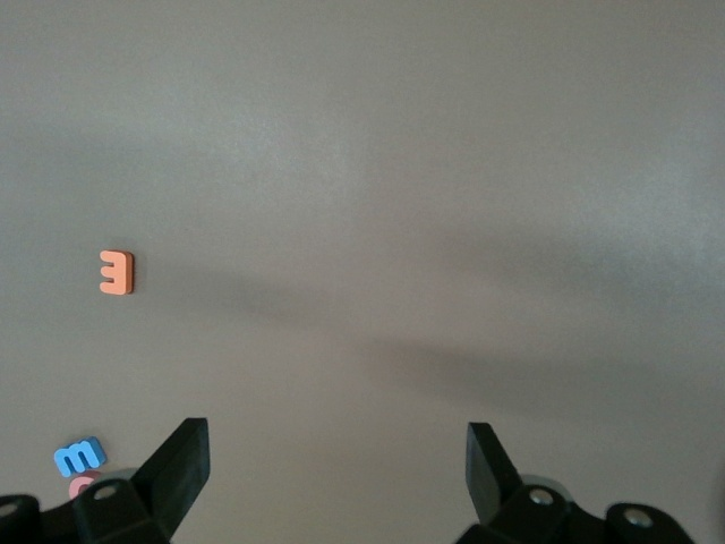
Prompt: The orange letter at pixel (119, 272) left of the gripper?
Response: Yes.

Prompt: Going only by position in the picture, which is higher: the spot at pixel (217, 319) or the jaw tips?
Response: The spot at pixel (217, 319).

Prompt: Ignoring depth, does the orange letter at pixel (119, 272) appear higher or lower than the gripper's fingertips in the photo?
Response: Higher.

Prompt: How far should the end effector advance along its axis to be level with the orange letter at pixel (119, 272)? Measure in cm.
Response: 15.7 centimetres.

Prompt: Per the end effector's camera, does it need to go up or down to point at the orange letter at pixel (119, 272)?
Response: Up.

